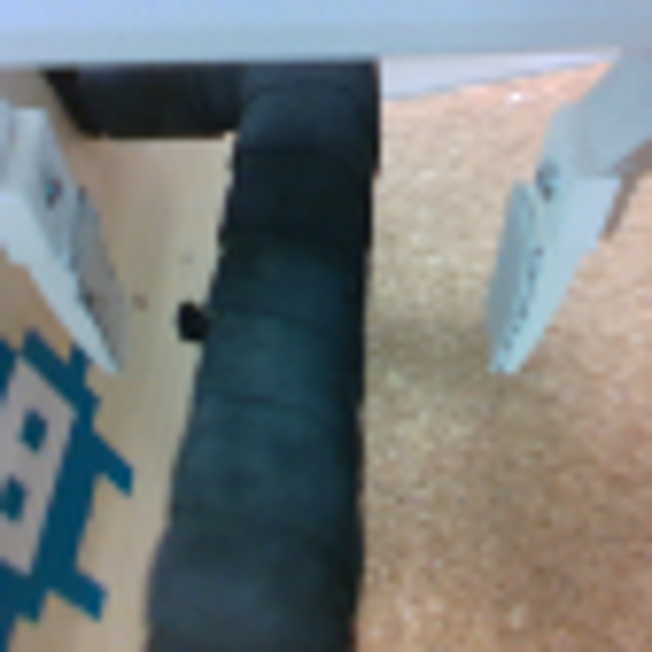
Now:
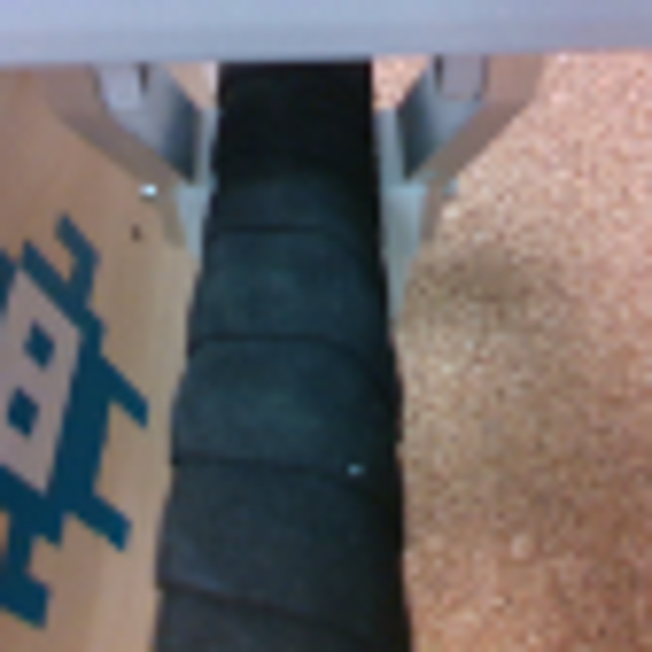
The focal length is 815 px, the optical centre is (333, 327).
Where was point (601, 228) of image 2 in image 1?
[623, 305]
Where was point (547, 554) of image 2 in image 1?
[542, 628]
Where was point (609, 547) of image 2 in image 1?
[602, 627]
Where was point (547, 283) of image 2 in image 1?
[565, 354]
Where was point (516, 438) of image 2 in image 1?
[522, 507]
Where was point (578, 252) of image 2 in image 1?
[598, 326]
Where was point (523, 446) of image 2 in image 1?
[529, 516]
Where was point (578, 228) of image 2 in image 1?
[600, 302]
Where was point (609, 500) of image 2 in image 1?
[606, 581]
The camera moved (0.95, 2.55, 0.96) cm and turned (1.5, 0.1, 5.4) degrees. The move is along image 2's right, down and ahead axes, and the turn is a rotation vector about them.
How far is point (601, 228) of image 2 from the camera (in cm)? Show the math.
Match in image 1: (623, 305)
Lens distortion: small
Without the rotation = (623, 305) rotated by (-1.5, -0.1, -5.4) degrees = (619, 299)
Disparity in y = 299 - 228 = 71 px
Pixels from centre = 299 - 327 = -28 px
Depth = (focal length · move down - pixels from centre · move ahead) / disparity = (815 · 2.55 - (-28) · 0.96) / 71 = (2078.25 - (-26.88)) / 71 = 2105.13 / 71 = 29.6 cm
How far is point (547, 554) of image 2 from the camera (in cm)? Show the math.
Match in image 1: (542, 628)
Lens distortion: small
Without the rotation = (542, 628) rotated by (-1.5, -0.1, -5.4) degrees = (571, 631)
Disparity in y = 631 - 554 = 77 px
Pixels from centre = 631 - 327 = 304 px
Depth = (focal length · move down - pixels from centre · move ahead) / disparity = (815 · 2.55 - 304 · 0.96) / 77 = (2078.25 - 291.84) / 77 = 1786.41 / 77 = 23.2 cm
